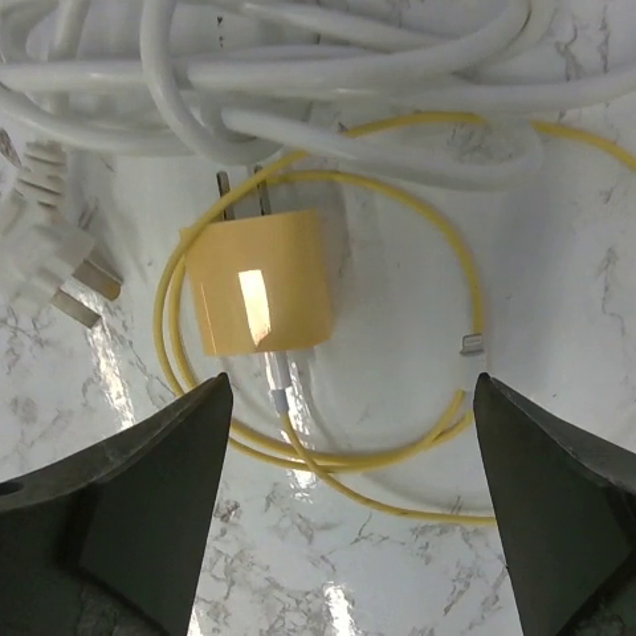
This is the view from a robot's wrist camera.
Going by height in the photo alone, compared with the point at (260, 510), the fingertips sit higher.
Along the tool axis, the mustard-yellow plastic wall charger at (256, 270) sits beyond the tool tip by 1.2 in.
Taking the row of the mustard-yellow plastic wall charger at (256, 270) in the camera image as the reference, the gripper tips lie below it.
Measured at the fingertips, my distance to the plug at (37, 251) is 4.4 in.
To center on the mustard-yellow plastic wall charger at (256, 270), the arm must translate left.
